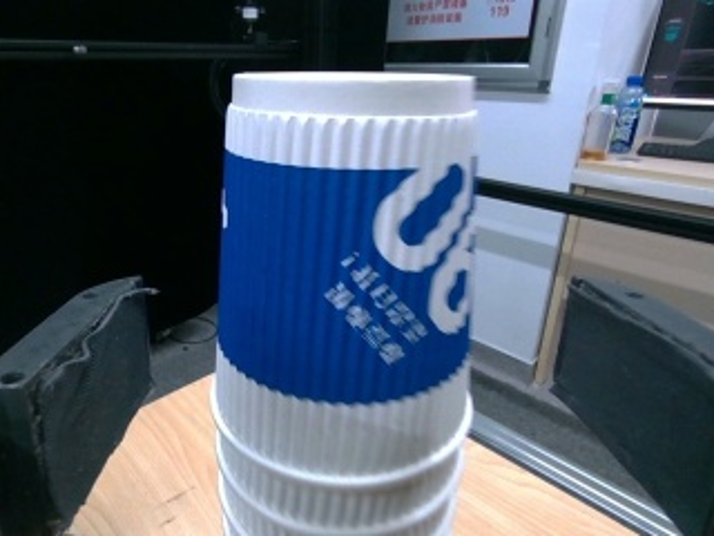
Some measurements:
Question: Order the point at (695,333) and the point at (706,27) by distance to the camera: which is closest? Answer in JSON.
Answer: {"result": "point at (695,333)"}

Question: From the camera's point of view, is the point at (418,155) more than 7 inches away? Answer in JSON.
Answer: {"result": false}

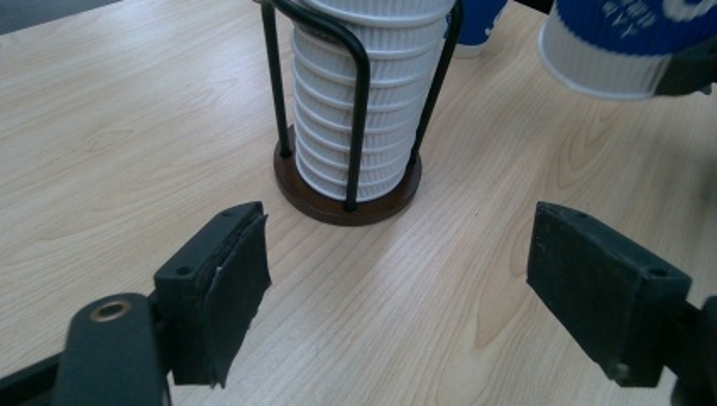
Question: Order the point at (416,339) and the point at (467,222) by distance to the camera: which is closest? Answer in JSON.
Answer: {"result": "point at (416,339)"}

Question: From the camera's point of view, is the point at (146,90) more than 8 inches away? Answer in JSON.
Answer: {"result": true}

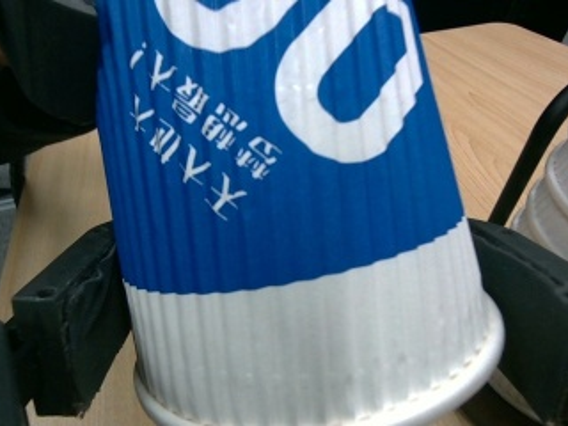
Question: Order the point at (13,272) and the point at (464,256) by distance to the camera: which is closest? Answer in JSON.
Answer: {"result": "point at (464,256)"}

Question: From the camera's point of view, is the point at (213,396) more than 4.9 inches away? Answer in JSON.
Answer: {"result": false}

